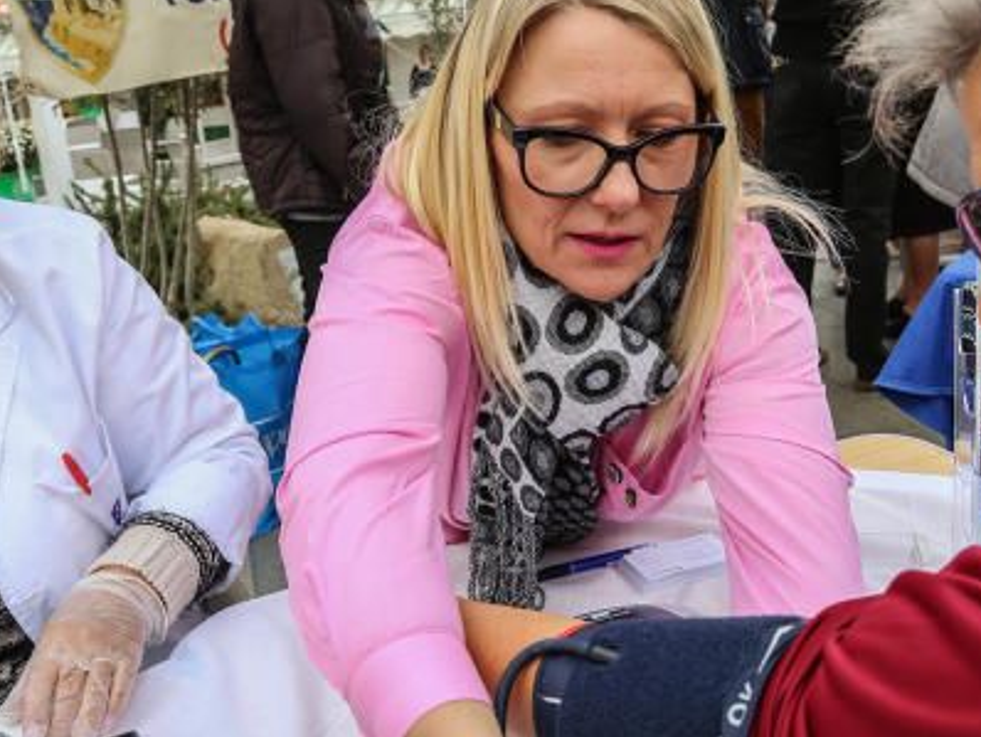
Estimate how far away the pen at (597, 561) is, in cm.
168.7
